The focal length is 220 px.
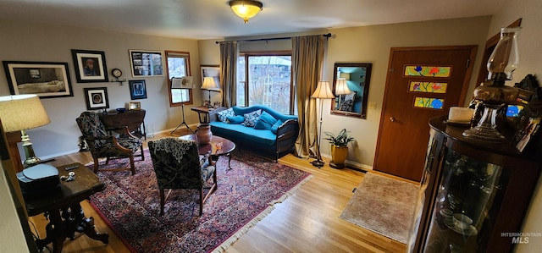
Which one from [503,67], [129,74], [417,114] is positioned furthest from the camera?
[129,74]

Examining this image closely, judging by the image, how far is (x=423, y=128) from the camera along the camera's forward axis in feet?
10.9

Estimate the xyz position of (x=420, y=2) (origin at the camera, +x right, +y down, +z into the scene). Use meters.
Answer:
(1.50, -1.25, 2.26)

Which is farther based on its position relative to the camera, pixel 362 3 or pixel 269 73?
pixel 269 73

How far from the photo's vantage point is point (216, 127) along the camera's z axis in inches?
193

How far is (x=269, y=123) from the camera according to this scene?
4625mm

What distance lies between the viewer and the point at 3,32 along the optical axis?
3.42m

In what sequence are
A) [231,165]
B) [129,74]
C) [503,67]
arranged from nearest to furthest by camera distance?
[503,67] → [231,165] → [129,74]

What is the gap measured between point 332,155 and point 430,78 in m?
1.86

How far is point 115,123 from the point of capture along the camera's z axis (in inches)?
175

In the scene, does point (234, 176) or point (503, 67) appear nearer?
point (503, 67)

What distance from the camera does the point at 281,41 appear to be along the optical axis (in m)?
4.54

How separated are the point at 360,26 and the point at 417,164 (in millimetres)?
2349

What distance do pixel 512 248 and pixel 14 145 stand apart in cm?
504

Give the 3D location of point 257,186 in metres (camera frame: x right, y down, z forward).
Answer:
(-0.21, 0.88, 3.30)

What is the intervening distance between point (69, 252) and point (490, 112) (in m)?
3.39

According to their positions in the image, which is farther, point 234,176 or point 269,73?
point 269,73

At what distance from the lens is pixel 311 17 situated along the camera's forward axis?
3080 millimetres

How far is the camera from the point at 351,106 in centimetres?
393

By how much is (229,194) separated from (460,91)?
3417 mm

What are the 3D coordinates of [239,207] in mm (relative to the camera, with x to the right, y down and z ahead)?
(-394, 1009, 2783)

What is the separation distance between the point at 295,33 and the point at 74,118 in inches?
179

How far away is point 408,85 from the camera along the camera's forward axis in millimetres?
3344
